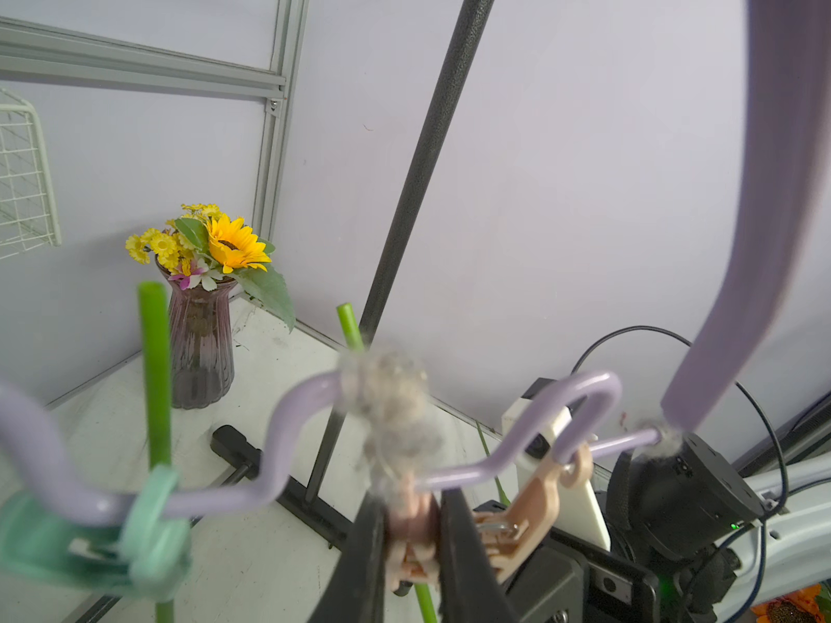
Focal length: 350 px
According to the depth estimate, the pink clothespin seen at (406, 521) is 82 mm from the camera.
